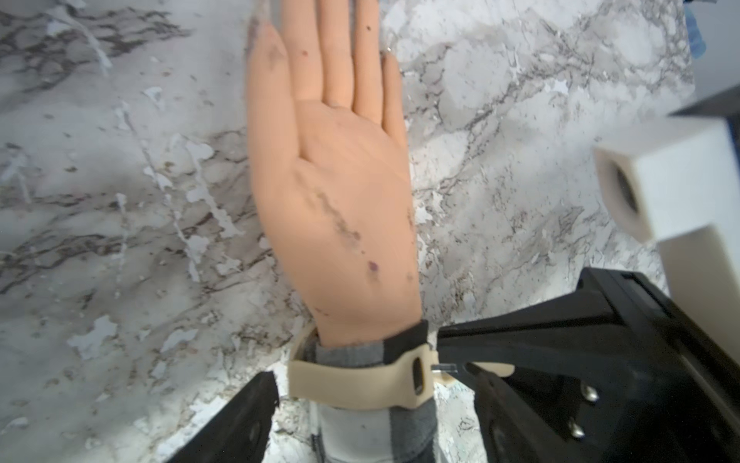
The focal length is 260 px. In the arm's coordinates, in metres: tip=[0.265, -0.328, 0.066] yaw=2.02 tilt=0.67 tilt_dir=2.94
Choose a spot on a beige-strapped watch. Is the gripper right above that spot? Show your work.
Beige-strapped watch: pixel (352, 381)
Where the gripper would land: (364, 373)
Offset right in the image ≈ -0.004 m
Offset up in the image ≈ -0.003 m
Image right, in the arm's axes = (cos(yaw), sin(yaw)) = (cos(2.02), sin(2.02)) = (-0.434, 0.901)
Image up, in the arm's axes = (-sin(yaw), cos(yaw)) = (-0.901, -0.434)
Move = offset right × image right + offset up × image up = -0.004 × (-0.434, 0.901) + (-0.003) × (-0.901, -0.434) = (0.004, -0.002) m
Target = tip + move = (0.265, -0.328) + (0.004, -0.002) = (0.269, -0.330) m
Distance to move = √(0.004² + (-0.002)²) = 0.004 m
Lined up (within 0.02 m)? 0.004 < 0.02, so yes
